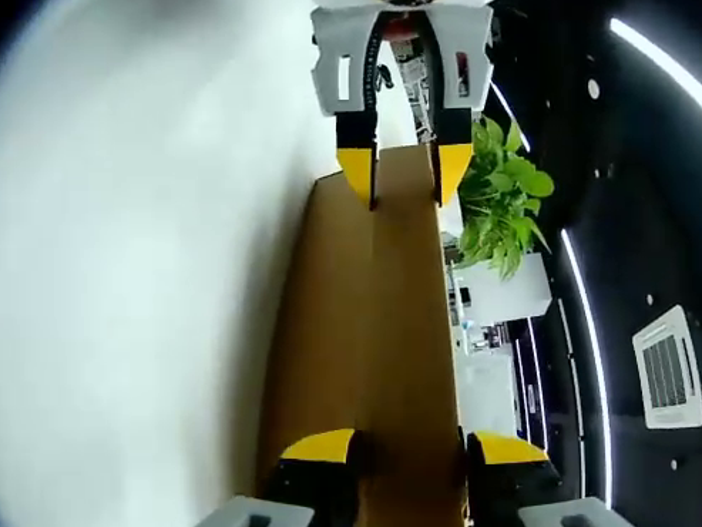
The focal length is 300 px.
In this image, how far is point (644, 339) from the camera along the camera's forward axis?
59.54 inches

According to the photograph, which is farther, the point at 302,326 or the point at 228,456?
the point at 302,326

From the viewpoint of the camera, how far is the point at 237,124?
0.176m

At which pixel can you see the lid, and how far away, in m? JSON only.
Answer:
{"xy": [380, 379], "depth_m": 0.120}

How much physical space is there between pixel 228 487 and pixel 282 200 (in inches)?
7.50

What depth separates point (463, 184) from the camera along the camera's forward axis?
0.595 meters

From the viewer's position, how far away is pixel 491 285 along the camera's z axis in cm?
485.1

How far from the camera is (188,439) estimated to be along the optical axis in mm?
102

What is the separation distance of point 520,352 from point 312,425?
5724mm

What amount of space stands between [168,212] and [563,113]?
4.305m

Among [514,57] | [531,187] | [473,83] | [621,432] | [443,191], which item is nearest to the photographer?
[473,83]

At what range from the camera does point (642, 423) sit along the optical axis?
1445mm

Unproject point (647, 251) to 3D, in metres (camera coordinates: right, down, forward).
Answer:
(2.520, -0.210, 1.650)

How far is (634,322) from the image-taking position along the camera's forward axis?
72.83 inches

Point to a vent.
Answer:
(665, 368)

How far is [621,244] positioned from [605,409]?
190.2 cm

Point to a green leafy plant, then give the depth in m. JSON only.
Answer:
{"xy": [503, 210], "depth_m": 0.580}

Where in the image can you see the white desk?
(110, 308)

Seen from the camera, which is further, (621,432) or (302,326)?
(621,432)

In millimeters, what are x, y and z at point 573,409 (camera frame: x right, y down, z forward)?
(3240, 2121, 3148)

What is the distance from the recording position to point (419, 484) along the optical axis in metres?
0.085
